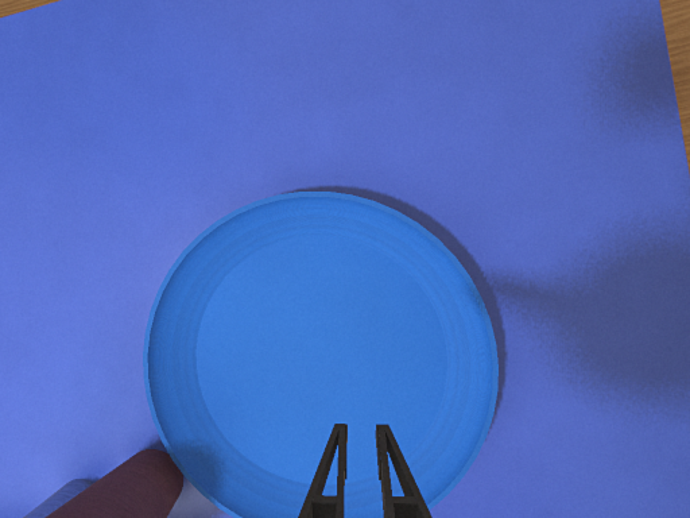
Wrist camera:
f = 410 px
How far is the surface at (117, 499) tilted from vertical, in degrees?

~6°.

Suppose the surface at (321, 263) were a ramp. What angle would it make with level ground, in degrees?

~0°.

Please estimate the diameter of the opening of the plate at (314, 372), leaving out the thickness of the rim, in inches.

~9.7 in.

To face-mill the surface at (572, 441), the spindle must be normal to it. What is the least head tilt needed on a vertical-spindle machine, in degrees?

~0°.

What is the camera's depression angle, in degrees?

~84°.

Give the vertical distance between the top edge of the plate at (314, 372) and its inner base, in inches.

~0.8 in.

